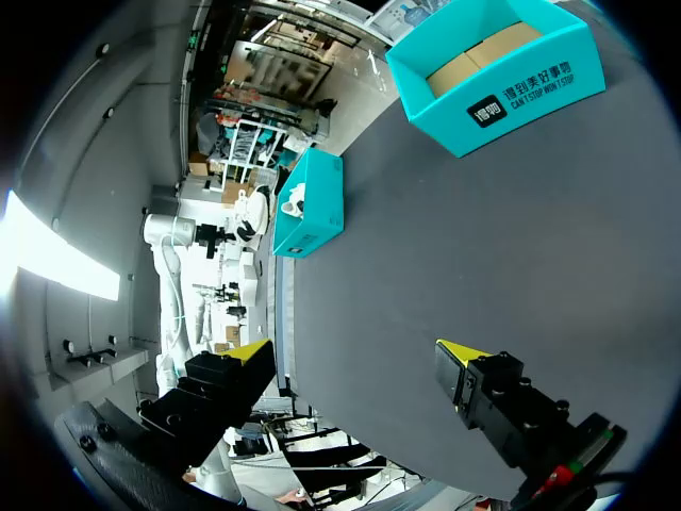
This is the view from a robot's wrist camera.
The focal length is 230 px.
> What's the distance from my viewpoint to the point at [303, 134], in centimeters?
The camera is 300.9 centimeters from the point at [303, 134].
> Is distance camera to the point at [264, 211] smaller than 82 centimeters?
Yes
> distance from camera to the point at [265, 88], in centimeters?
It's about 262.8 centimeters away.
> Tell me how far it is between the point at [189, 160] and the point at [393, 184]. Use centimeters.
Somewhere around 501.5 centimeters.
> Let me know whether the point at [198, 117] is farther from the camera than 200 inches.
No
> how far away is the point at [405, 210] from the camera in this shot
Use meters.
The camera is 0.480 meters from the point at [405, 210].
